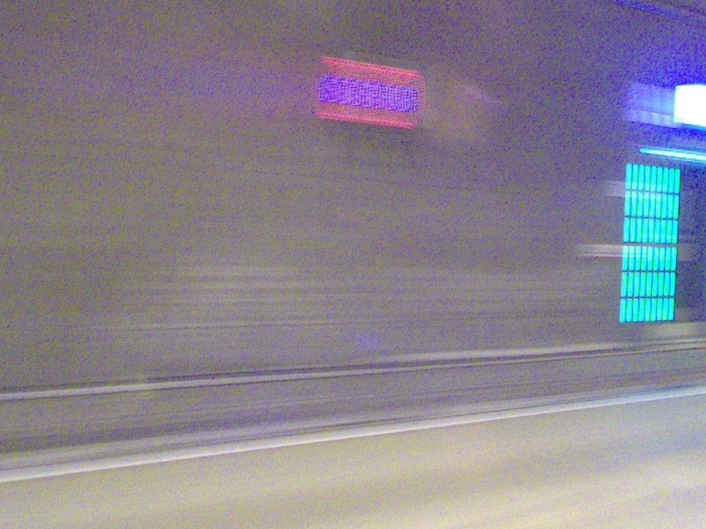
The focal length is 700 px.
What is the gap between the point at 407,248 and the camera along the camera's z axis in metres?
7.99

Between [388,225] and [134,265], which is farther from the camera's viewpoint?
[388,225]

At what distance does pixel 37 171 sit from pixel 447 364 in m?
4.36

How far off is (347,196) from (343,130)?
678 mm

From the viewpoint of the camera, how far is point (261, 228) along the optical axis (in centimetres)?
735

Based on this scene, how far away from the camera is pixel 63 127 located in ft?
21.9

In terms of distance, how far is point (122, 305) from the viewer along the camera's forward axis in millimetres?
6961

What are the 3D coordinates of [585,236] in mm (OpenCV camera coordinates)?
(3086, -353, 8943)

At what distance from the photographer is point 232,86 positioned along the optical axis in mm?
7169

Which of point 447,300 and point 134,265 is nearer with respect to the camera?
point 134,265

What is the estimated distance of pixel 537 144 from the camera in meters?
8.56

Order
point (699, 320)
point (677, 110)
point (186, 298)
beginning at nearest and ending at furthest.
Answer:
1. point (699, 320)
2. point (186, 298)
3. point (677, 110)

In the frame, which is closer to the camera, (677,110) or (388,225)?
(388,225)

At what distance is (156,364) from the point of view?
708 centimetres

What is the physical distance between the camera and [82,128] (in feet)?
22.2

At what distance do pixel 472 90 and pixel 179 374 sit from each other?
4.35m

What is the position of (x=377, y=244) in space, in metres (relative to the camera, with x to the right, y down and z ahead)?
(0.29, -0.21, 7.82)

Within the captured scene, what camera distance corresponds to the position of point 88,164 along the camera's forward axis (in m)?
6.79

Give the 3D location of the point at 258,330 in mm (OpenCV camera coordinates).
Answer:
(-915, 632, 7376)

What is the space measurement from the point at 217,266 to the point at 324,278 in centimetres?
107

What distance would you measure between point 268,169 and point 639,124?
5.17 m

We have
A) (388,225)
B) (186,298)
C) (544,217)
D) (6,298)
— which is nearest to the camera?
(6,298)

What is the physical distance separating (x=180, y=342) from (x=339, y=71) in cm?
306
